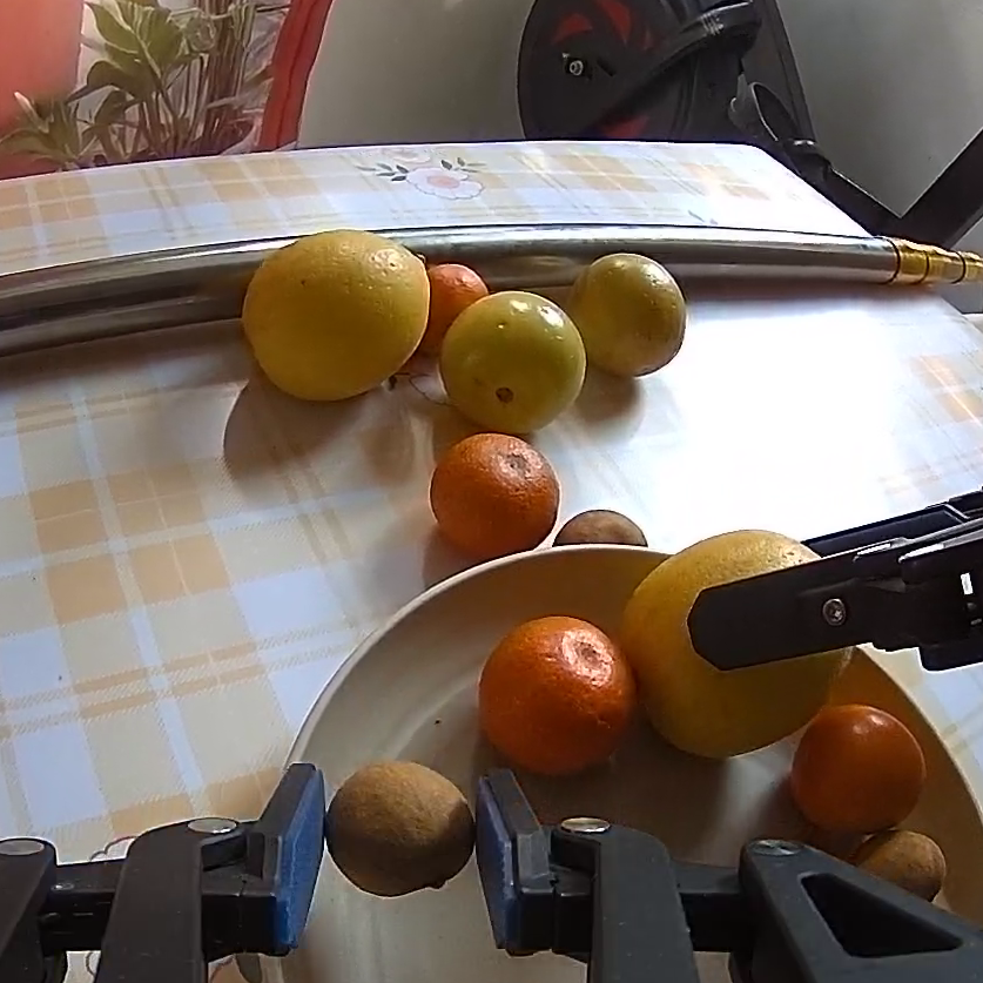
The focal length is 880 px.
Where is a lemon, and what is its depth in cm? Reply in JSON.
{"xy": [336, 311], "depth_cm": 25.3}
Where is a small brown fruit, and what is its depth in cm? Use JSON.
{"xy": [401, 830], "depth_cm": 13.1}
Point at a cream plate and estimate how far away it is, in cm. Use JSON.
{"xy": [375, 963], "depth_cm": 17.6}
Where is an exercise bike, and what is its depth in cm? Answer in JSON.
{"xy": [655, 35], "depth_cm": 101.7}
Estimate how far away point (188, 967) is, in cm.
7.2
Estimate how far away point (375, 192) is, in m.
0.392
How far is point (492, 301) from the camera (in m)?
0.275
